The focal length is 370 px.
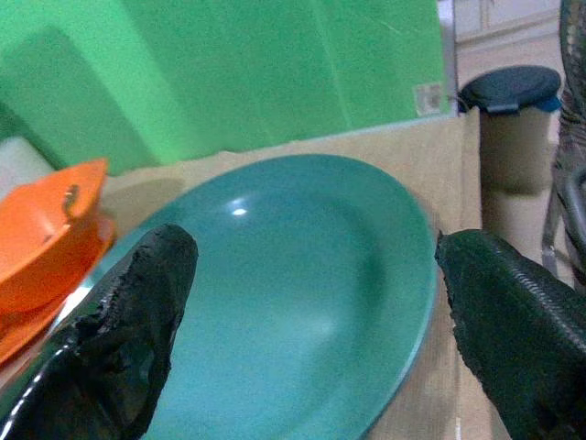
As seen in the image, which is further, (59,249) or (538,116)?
(538,116)

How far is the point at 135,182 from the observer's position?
462 mm

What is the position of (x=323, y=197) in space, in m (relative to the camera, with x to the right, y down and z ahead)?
(0.021, -0.012, 0.255)

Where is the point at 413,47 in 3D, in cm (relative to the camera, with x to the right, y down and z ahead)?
(9.0, -12.6, 27.8)

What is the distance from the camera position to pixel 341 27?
285 millimetres

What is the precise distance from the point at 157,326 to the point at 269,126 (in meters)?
0.317

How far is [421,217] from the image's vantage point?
196 mm

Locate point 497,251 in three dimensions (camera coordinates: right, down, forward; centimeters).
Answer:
(4.3, 0.8, 7.8)

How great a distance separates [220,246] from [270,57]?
0.169 m

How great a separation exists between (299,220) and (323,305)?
7.5 cm

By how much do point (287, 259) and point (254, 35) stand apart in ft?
0.649

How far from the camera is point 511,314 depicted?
69 millimetres

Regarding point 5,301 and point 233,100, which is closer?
point 5,301

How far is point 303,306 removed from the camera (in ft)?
0.667

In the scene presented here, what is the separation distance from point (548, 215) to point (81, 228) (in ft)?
2.775

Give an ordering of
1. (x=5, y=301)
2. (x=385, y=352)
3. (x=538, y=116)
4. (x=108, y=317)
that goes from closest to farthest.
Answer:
(x=108, y=317)
(x=385, y=352)
(x=5, y=301)
(x=538, y=116)

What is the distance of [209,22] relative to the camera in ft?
1.037

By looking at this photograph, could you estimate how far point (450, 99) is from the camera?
0.314 m

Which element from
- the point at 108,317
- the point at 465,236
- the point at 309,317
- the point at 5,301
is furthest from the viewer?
the point at 5,301

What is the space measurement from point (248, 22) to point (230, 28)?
0.062ft

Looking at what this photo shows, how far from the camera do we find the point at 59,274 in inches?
11.46

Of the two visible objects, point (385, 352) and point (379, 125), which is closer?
point (385, 352)

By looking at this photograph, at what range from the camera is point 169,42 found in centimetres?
34.2
